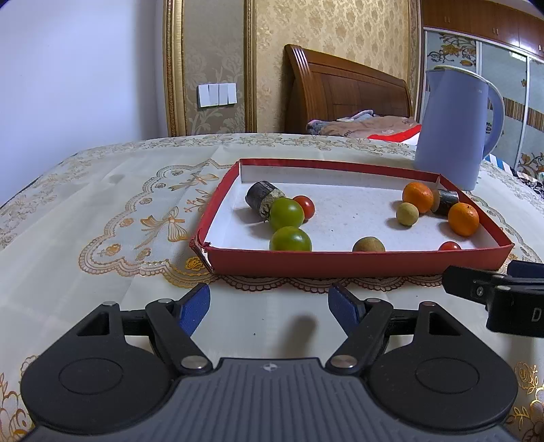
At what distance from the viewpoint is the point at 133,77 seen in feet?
2.290

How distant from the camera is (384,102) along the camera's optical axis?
169.1 cm

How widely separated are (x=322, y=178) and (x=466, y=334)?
0.970 ft

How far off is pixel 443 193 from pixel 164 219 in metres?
0.345

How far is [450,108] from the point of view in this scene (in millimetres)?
335

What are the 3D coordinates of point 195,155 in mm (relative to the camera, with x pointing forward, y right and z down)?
(468, -143, -137)

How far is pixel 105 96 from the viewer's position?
0.659 m

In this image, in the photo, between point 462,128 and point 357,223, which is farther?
point 462,128

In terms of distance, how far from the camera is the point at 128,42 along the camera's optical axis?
2.016 ft

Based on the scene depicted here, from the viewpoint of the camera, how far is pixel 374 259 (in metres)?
0.173

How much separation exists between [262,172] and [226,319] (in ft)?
0.710

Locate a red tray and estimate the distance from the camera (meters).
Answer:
(357, 264), 0.179 meters

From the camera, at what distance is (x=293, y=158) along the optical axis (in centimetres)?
44.7

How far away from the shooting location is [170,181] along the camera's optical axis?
14.29 inches

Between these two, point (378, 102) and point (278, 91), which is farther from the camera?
point (378, 102)

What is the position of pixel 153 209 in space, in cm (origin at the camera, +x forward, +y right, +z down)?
(29.0, -14.2, -2.1)

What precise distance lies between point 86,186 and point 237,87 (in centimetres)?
78.2
